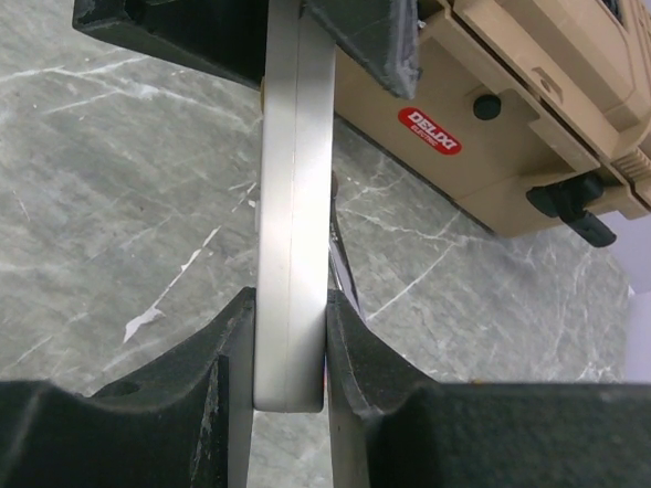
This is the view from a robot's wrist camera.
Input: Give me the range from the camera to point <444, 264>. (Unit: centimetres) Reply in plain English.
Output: From the lens, point <444, 264> is about 53.7cm away.
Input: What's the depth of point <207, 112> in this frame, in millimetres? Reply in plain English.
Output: The camera sees point <207, 112> at a depth of 400mm.
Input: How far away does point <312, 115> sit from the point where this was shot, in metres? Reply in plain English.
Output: Along the camera's viewing axis, point <312, 115> is 0.130m out.
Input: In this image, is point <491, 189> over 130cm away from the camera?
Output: Nope.
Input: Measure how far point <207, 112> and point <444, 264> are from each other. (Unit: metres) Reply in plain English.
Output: The distance separating point <207, 112> and point <444, 264> is roughly 0.301m.
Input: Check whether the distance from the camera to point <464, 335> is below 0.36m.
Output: Nope.
